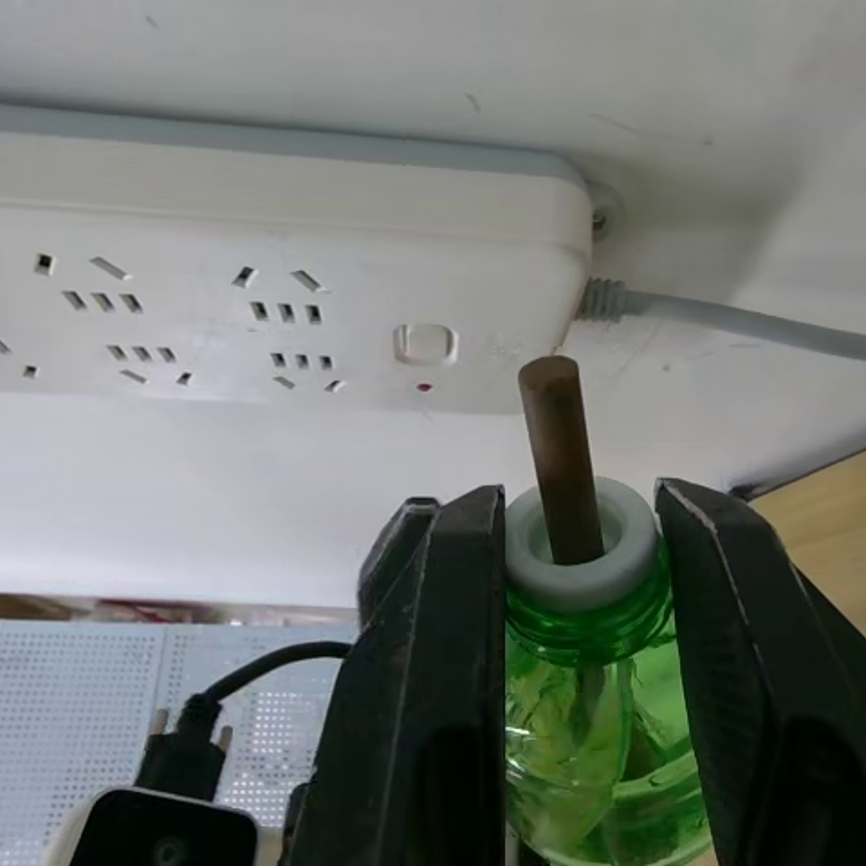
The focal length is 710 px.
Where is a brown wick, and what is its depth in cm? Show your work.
Position in the image: (558, 457)
Edges: (546, 358), (577, 563)
Size in pixels = √((577 − 546)² + (563 − 358)²) = 207 px
True size ≈ 2.7 cm
Distance = focal length × true size / size in pixels = 710 × 2.7 / 207 = 9.3 cm
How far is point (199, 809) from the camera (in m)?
0.181
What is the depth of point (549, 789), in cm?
9.8
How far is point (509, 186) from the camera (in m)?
0.147
